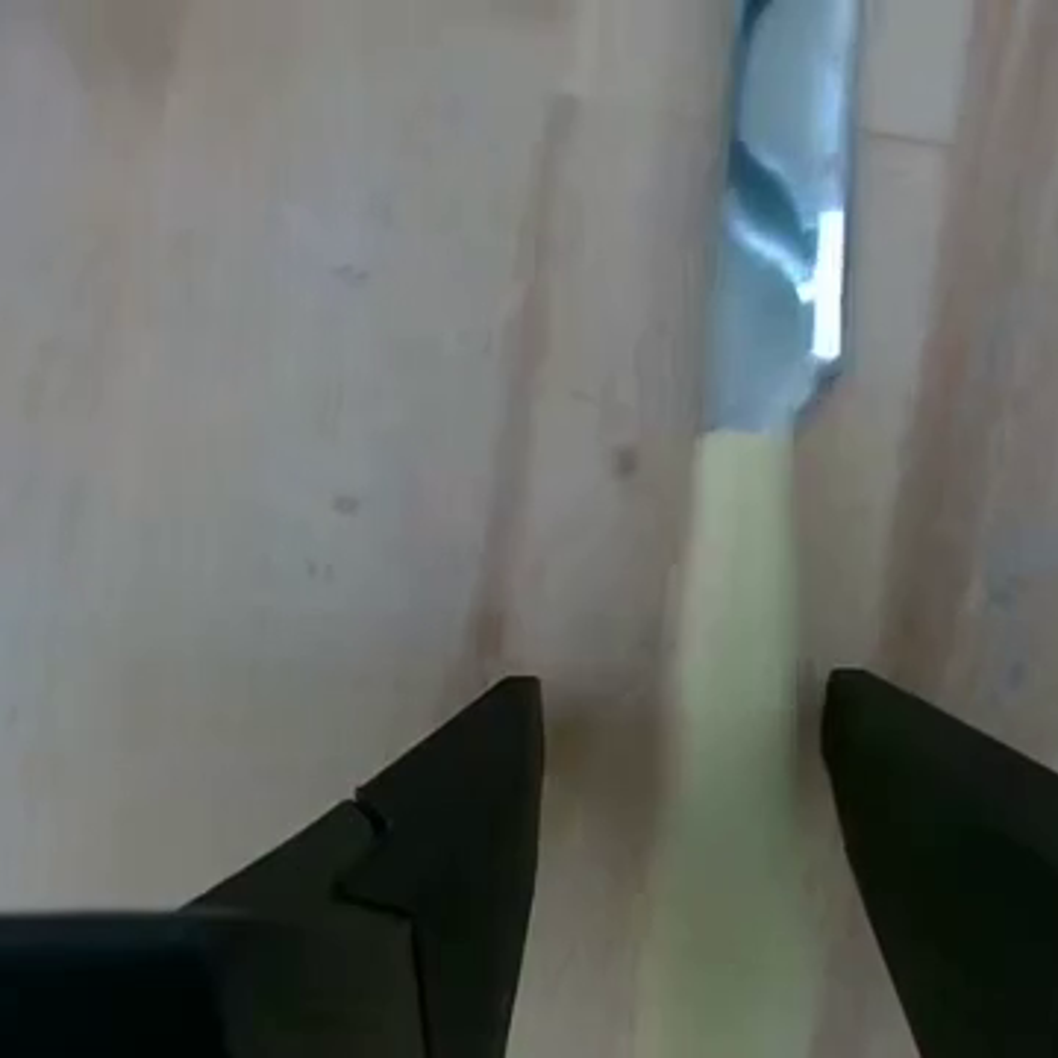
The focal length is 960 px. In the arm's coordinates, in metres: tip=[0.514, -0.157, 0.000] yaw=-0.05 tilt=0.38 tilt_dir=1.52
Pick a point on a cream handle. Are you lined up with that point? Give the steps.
Cream handle: pixel (745, 733)
Where the gripper would land: (677, 704)
Gap right in the picture: about 0.007 m
Gap up in the picture: about -0.004 m
Picture right, in the arm's axes = (cos(yaw), sin(yaw)) = (cos(-0.05), sin(-0.05)) = (0.999, -0.050)
Picture up, in the arm's axes = (-sin(yaw), cos(yaw)) = (0.050, 0.999)
Move = gap right * picture right + gap up * picture up = 0.007 * (0.999, -0.050) + (-0.004) * (0.050, 0.999) = (0.007, -0.004) m
Target = tip + move = (0.514, -0.157) + (0.007, -0.004) = (0.521, -0.161) m
Length of the move = sqrt(0.007^2 + (-0.004)^2) = 0.008 m
Lined up (within 0.02 m)? 0.008 < 0.02, so yes
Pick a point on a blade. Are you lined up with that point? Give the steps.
Blade: pixel (786, 204)
Where the gripper would land: (677, 704)
Gap right in the picture: about 0.012 m
Gap up in the picture: about 0.056 m
Picture right, in the arm's axes = (cos(yaw), sin(yaw)) = (cos(-0.05), sin(-0.05)) = (0.999, -0.050)
Picture up, in the arm's axes = (-sin(yaw), cos(yaw)) = (0.050, 0.999)
Move = gap right * picture right + gap up * picture up = 0.012 * (0.999, -0.050) + 0.056 * (0.050, 0.999) = (0.015, 0.055) m
Target = tip + move = (0.514, -0.157) + (0.015, 0.055) = (0.529, -0.102) m
Length of the move = sqrt(0.015^2 + 0.055^2) = 0.057 m
Lined up (within 0.02 m)? 0.057 >= 0.02, so no
